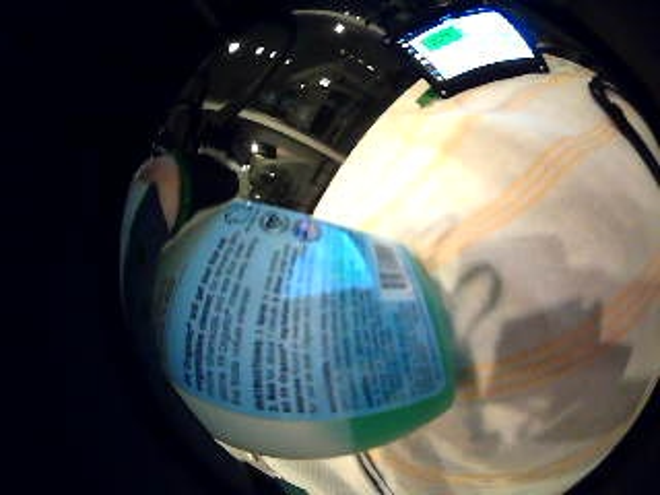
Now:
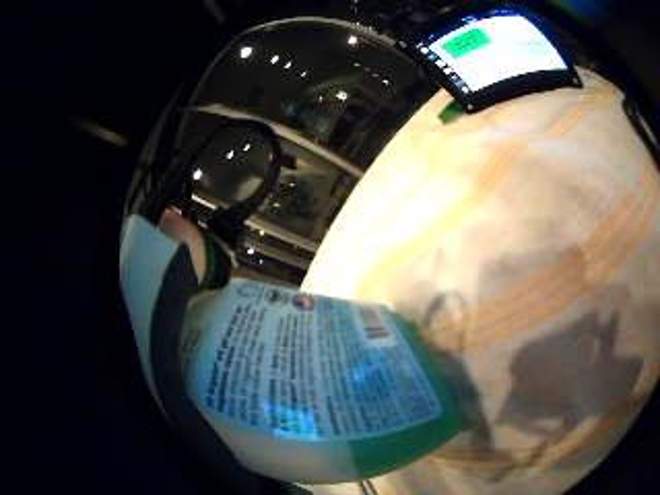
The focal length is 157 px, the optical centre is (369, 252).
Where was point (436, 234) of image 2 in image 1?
[412, 196]
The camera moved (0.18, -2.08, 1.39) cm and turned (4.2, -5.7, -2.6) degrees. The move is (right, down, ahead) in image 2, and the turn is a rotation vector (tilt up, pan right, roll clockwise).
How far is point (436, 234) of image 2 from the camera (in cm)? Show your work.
Match in image 1: (412, 196)
Lens distortion: small
Without the rotation = (412, 196) rotated by (-4.2, 5.7, 2.6) degrees = (430, 209)
Parallax in y = 209 - 234 = -25 px
Pixels from centre = 209 - 252 = -43 px
Depth = (focal length × move down - pixels from centre × move ahead) / parallax = (157 × (-2.08) - (-43) × 1.39) / (-25) = (-326.56 - (-59.77)) / (-25) = -266.79 / (-25) = 10.7 cm
